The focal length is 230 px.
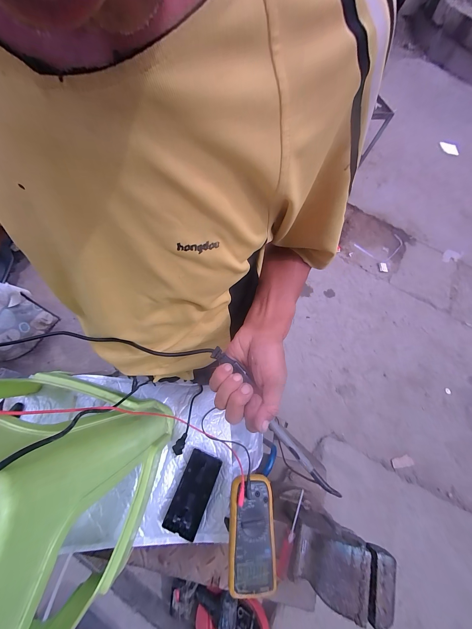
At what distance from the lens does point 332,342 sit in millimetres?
1517

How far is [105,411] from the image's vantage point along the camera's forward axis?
358 millimetres

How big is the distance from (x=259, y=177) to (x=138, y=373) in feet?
1.164

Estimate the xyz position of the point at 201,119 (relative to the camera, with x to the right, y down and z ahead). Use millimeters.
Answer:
(-22, -122, 142)

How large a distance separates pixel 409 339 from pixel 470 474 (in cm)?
78.0

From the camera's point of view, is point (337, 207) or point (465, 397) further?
point (465, 397)

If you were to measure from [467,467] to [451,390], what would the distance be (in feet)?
1.363

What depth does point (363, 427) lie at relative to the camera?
4.262ft

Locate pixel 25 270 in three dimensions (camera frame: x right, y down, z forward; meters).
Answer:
(-1.308, -0.272, 1.409)

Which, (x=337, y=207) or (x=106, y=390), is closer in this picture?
(x=337, y=207)

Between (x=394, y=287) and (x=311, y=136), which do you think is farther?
(x=394, y=287)

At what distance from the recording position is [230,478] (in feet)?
1.794

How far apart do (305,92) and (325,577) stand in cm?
67.1

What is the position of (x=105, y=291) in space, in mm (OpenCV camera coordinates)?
(-147, -26, 256)

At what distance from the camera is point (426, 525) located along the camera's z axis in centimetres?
108.1

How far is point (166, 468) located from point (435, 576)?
1.319 meters

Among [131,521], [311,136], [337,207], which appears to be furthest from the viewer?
[131,521]

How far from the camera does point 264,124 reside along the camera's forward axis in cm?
15.8

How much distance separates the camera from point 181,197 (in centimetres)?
17.5

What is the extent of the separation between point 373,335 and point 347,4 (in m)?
1.691

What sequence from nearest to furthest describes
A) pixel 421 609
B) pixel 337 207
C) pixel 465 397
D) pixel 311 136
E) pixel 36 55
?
pixel 36 55 → pixel 311 136 → pixel 337 207 → pixel 421 609 → pixel 465 397

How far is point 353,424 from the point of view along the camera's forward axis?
1302 millimetres

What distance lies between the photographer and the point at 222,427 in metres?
0.605
